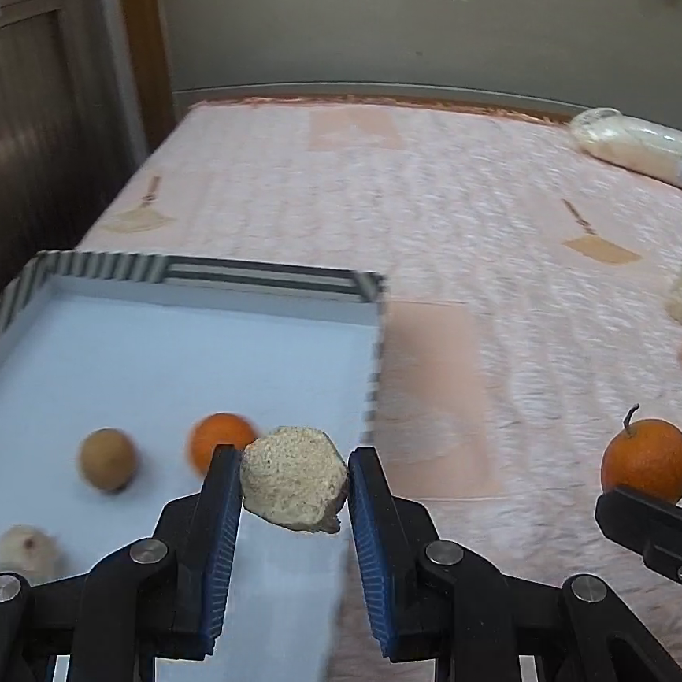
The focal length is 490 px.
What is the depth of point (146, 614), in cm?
6.6
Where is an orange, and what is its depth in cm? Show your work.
Position in the image: (221, 428)
Edge pixels: (188, 458), (244, 418)
Span in the image = sqrt((244 - 188)**2 + (458 - 418)**2) = 69 px
Actual span ~ 2.9 cm
Depth = focal length * actual span / span in the image = 490 * 2.9 / 69 = 20.6 cm
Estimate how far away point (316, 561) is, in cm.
17.8
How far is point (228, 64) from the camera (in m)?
0.713
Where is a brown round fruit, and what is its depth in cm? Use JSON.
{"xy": [108, 457], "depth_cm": 19.2}
